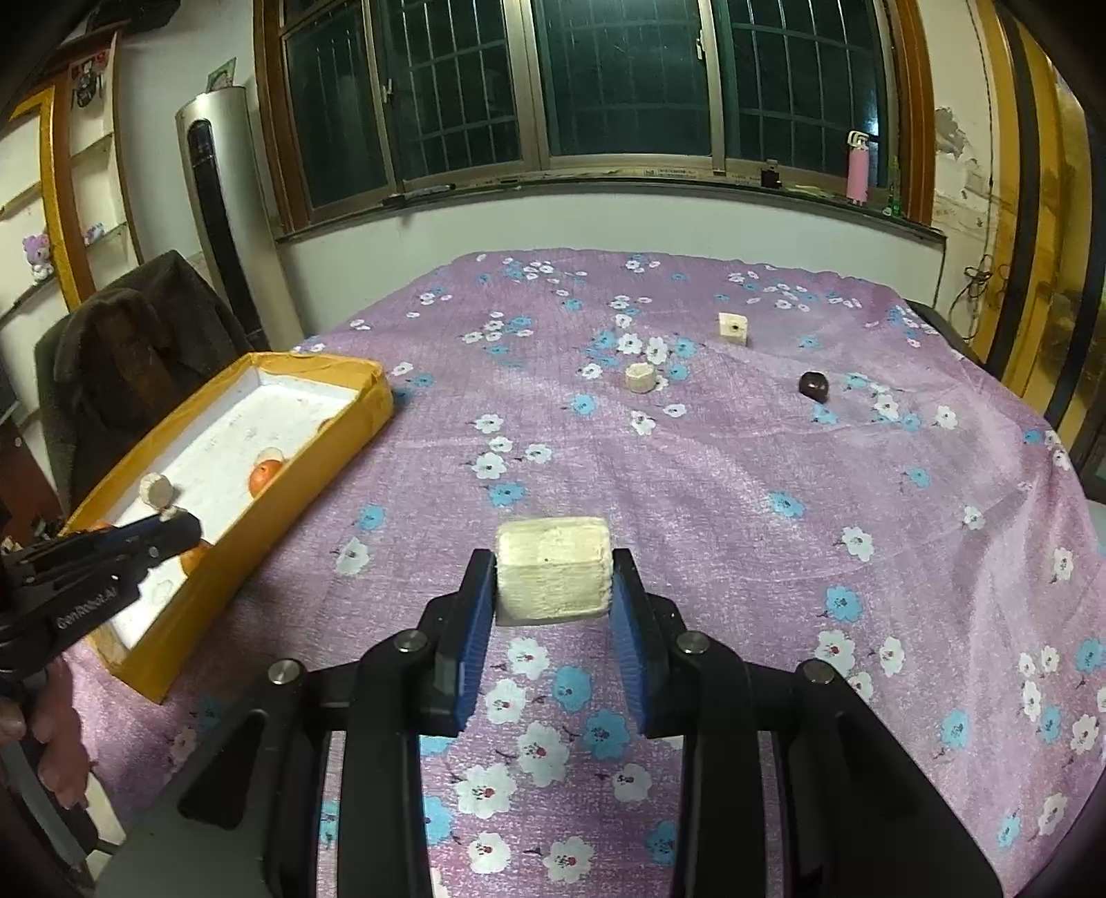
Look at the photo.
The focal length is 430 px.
How wide does the hand have to open to take the larger pale block at (553, 579) in cm? Answer: 3.0 cm
So how far away from us is the purple floral tablecloth at (691, 483) in this picture in cm? Answer: 24.8 cm
Range to the larger pale block at (553, 579) in cm? Answer: 10.5 cm
